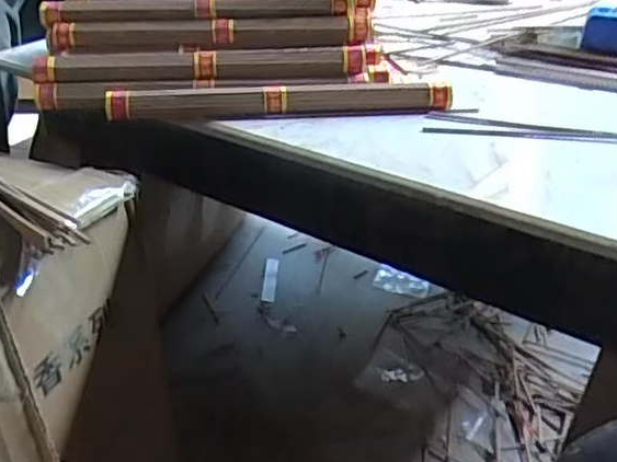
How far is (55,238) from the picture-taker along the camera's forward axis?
0.471 metres

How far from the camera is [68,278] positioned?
520mm

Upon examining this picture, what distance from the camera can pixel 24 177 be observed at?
574 mm

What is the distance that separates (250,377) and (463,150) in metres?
0.546

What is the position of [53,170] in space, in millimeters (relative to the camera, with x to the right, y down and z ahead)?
(-232, -55, 596)

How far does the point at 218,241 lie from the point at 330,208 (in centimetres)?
57.1

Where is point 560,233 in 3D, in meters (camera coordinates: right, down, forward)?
(0.167, 0.001, 0.466)

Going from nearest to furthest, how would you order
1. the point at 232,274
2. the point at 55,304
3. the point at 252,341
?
the point at 55,304 < the point at 252,341 < the point at 232,274

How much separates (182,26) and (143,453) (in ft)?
1.516

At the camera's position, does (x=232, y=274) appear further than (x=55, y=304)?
Yes

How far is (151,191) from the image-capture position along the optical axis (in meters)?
0.928

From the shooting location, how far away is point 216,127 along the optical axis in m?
0.606

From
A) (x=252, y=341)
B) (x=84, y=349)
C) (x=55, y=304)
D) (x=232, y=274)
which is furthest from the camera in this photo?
(x=232, y=274)

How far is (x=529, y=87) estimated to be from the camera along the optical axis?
27.84 inches

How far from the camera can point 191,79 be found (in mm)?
632

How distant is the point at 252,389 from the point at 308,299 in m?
0.194

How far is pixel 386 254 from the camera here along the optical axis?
1.930ft

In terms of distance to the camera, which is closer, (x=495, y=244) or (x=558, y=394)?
(x=495, y=244)

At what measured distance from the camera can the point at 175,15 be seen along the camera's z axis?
0.669 metres

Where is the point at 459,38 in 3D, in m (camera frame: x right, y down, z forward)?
(0.183, -0.234, 0.831)

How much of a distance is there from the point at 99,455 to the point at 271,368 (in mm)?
327

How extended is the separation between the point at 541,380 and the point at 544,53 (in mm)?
439

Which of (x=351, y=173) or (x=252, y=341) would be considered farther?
(x=252, y=341)
